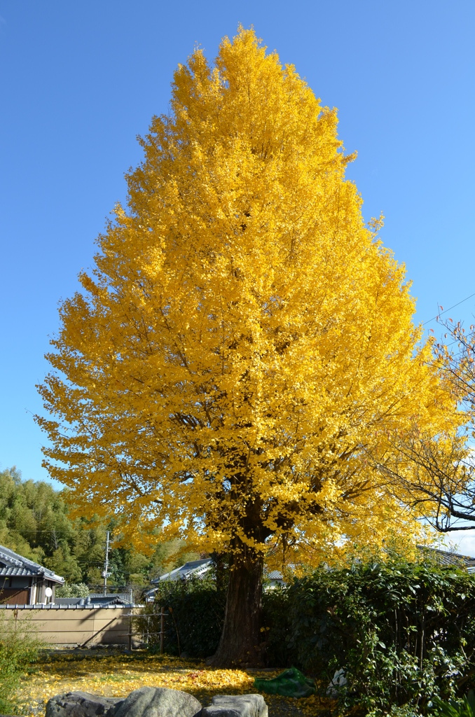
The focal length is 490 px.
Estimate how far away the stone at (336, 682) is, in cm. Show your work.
Endpoints: (343, 668), (329, 696)
Actual span ≈ 35.9 cm
Span in pixels = √((343 - 329)² + (696 - 668)²) = 31 px
Depth = focal length · actual span / span in pixels = 490 · 35.9 / 31 = 567.5 cm
